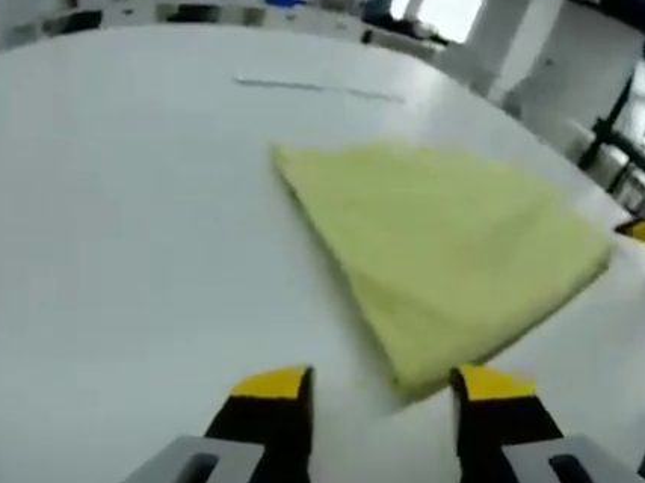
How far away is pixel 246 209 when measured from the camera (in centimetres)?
21.2

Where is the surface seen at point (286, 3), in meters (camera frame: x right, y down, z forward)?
(-0.348, -1.702, 1.858)

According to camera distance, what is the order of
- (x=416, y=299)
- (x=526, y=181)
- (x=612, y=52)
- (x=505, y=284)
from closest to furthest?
(x=416, y=299) < (x=505, y=284) < (x=526, y=181) < (x=612, y=52)

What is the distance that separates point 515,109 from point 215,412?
4042 mm

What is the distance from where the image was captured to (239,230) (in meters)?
0.196

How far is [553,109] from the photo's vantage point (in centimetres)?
329.8

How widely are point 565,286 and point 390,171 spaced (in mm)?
193

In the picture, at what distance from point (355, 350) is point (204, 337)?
0.074 metres

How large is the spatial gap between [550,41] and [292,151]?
5.089 meters

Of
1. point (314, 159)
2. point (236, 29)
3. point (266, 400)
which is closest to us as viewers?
point (266, 400)

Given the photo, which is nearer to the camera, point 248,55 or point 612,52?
point 248,55

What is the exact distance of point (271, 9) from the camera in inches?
69.12

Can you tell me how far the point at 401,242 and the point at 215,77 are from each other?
0.356m

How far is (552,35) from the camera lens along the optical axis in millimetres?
3010

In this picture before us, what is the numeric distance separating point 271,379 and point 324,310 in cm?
7.0

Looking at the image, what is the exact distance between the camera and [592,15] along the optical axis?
2367 millimetres

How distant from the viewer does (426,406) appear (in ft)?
0.443

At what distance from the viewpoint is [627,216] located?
458mm

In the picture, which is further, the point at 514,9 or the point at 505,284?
the point at 514,9

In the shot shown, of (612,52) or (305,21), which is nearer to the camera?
(305,21)

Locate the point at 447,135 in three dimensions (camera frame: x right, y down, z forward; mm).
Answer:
(180, -158, 428)

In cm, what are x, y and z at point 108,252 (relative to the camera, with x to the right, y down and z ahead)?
(-12.7, 0.7, 15.8)

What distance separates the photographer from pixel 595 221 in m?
0.365
